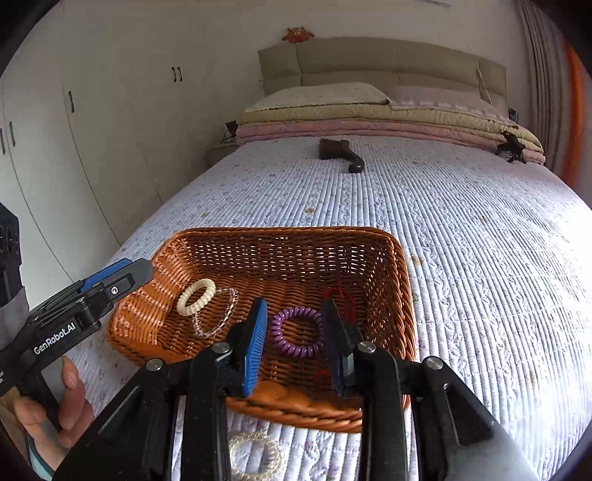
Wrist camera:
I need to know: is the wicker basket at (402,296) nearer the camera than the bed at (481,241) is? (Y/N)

Y.

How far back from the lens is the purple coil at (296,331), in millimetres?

About 203 mm.

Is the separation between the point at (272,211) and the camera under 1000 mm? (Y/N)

Y.

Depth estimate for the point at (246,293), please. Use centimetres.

About 24.9 cm.

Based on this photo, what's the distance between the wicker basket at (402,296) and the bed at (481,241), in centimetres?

About 25.6 cm.

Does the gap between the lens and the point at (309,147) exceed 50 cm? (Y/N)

Y.

